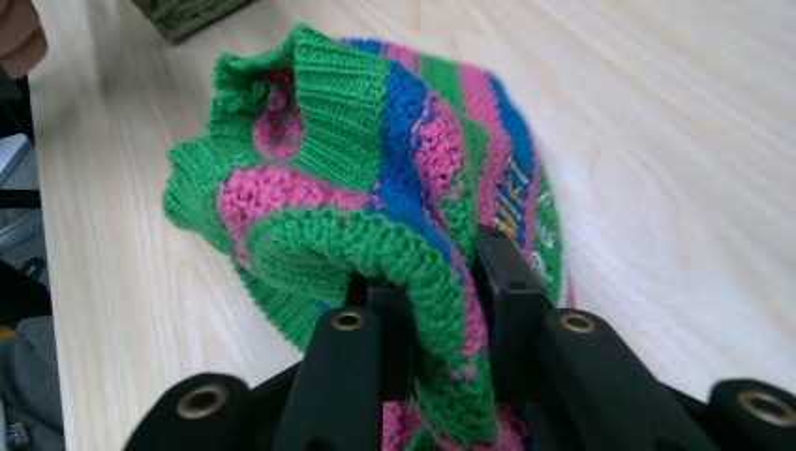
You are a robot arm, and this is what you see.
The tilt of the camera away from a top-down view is 29°.
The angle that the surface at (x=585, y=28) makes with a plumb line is 90°.
